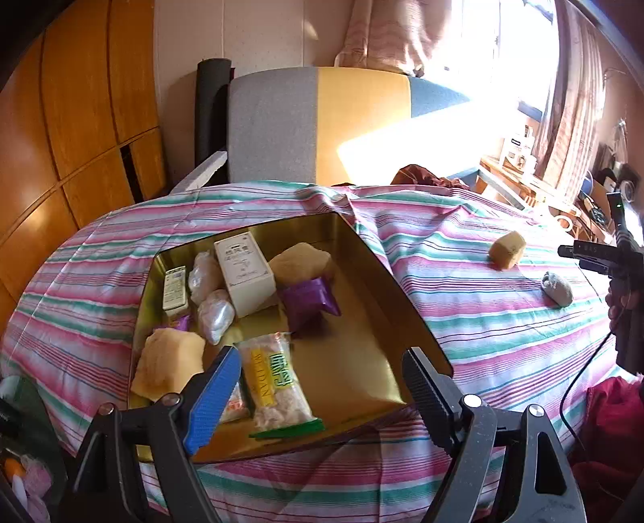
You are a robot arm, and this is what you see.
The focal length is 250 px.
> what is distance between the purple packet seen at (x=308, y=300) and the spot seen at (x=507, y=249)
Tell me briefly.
Straight line: 36.3cm.
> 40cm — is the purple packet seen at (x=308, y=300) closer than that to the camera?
Yes.
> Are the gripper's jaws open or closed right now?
The gripper is open, with its two jaws spread apart.
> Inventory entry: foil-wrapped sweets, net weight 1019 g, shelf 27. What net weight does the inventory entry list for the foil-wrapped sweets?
1019 g
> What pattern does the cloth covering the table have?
multicoloured stripes
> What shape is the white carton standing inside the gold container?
It is a rectangular box.
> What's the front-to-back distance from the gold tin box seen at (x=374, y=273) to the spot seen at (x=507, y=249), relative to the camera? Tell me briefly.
My estimate is 5.4cm.
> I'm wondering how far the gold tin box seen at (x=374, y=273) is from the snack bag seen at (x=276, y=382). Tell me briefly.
My estimate is 16.9cm.
